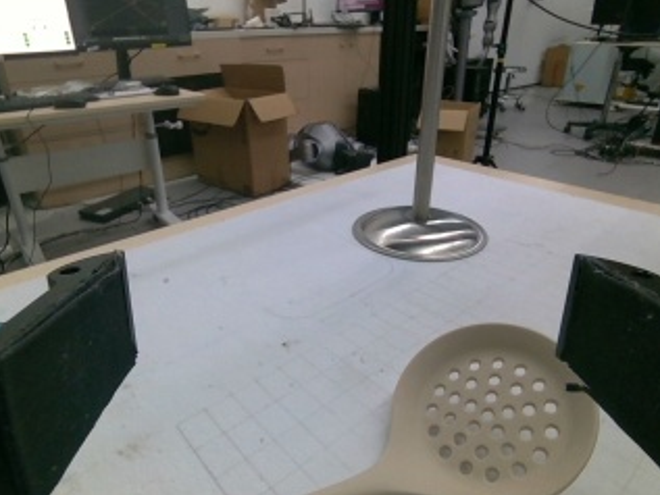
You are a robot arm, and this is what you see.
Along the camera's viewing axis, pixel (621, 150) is 3.31m out.
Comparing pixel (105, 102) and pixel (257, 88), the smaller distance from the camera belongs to pixel (105, 102).
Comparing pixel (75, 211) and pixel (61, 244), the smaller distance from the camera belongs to pixel (61, 244).
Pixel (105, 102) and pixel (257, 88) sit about 1.15m from each other.
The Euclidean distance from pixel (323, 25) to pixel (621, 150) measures 2.27m.
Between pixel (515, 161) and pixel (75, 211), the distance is 2.78m.
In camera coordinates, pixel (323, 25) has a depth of 3.10m.
